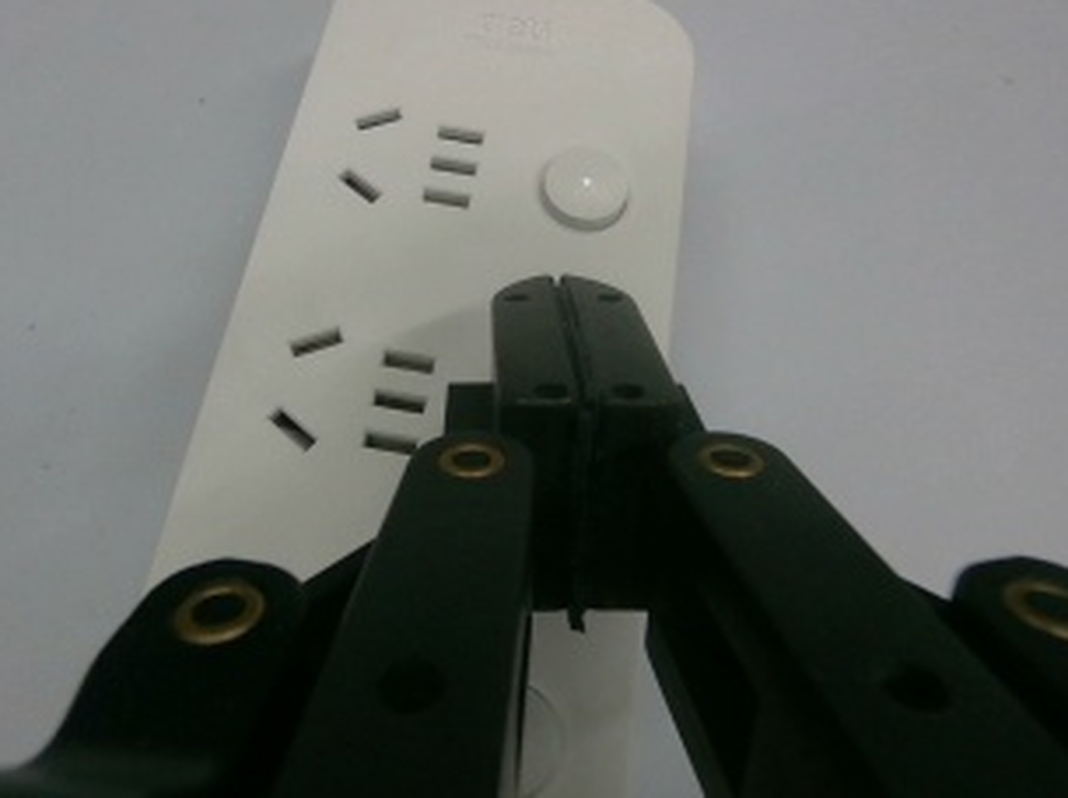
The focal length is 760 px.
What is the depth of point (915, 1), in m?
0.194
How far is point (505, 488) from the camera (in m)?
0.072
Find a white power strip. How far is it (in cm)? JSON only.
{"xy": [481, 169], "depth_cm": 12.9}
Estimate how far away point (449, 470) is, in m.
0.075
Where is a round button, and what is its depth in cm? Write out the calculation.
Pixel: (586, 180)
Edges: (544, 189), (628, 189)
Apparent size = 628 - 544 = 84 px
True size ~ 1.4 cm
Distance = focal length * true size / apparent size = 760 * 1.4 / 84 = 12.7 cm
